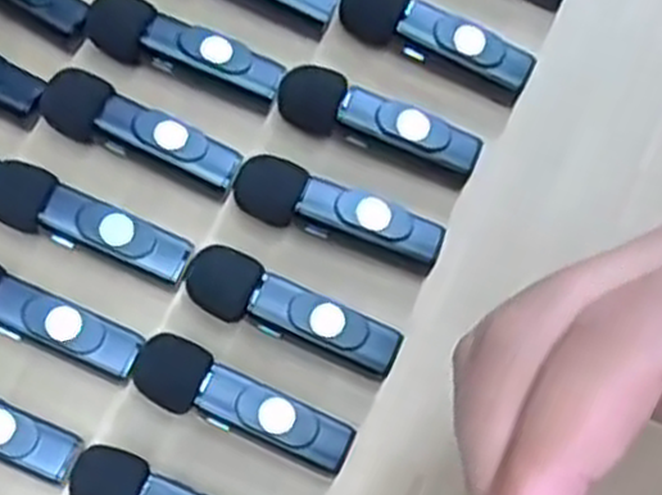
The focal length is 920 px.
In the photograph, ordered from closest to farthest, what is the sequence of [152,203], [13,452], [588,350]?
[588,350]
[13,452]
[152,203]

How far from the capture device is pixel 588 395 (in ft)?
0.487

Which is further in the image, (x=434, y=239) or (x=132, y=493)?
(x=434, y=239)

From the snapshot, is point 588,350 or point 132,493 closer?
point 588,350

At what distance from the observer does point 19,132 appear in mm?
290

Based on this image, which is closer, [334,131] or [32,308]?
[32,308]

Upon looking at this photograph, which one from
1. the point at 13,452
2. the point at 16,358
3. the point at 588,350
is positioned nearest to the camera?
the point at 588,350

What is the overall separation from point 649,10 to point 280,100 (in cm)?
13.6

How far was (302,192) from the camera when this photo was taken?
0.927 ft

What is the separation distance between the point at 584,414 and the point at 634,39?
0.721ft

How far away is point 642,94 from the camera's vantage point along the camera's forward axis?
0.329 meters

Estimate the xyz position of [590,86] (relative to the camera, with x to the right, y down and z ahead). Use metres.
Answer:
(0.086, -0.053, 0.327)

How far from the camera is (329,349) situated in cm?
26.5

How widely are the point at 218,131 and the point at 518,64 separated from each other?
0.099m

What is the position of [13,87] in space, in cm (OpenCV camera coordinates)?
(-9.9, -5.0, 28.7)

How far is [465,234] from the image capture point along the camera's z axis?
0.300 m

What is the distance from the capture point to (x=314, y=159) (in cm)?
30.4

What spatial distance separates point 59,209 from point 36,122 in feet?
0.119

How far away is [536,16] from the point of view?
33.0 cm

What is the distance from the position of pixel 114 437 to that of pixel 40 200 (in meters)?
0.074

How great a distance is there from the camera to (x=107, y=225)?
26.7 centimetres

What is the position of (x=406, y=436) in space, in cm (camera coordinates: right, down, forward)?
(2.2, 5.5, 26.5)

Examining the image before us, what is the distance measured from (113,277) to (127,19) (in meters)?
0.084
